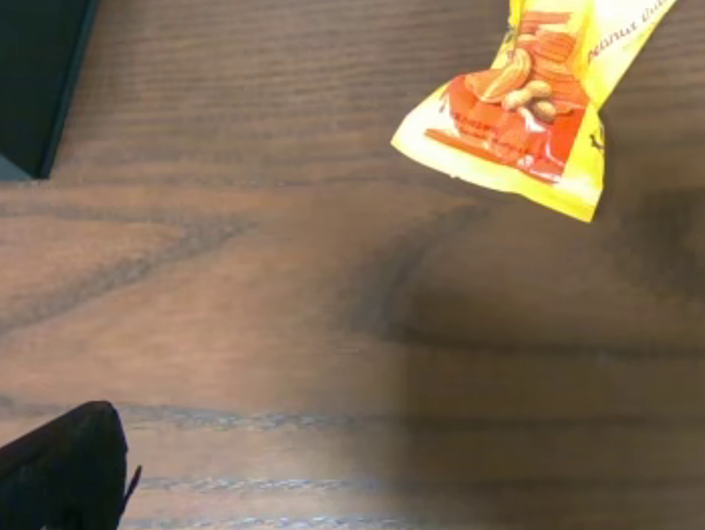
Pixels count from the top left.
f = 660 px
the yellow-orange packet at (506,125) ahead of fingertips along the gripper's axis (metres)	0.118
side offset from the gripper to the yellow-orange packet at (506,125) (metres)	right by 0.022
